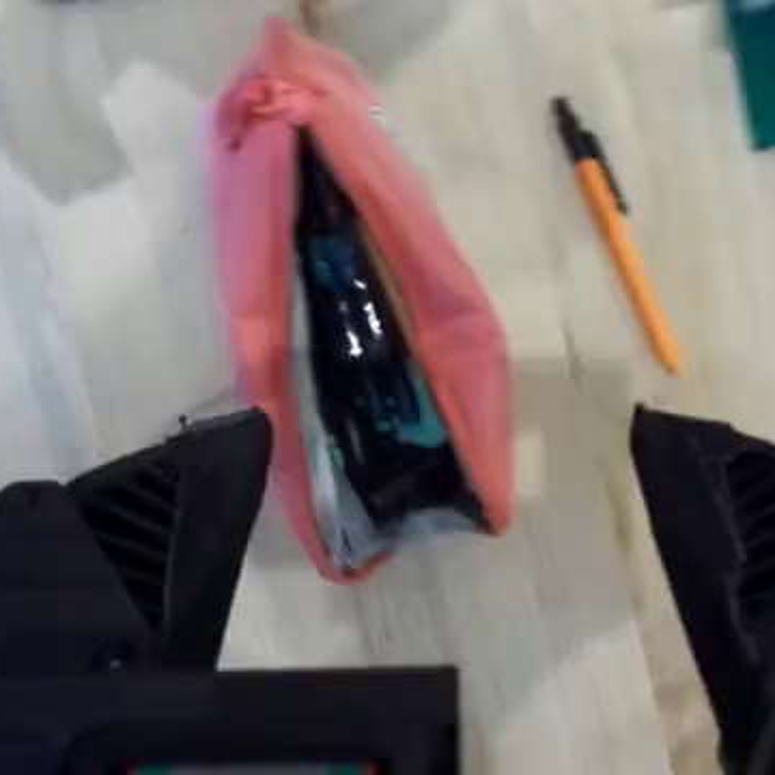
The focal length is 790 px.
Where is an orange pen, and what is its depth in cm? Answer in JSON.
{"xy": [621, 240], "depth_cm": 38.2}
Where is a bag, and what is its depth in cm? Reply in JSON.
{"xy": [375, 367], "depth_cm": 34.6}
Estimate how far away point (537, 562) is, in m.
0.396
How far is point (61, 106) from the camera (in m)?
0.357
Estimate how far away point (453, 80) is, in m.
0.375
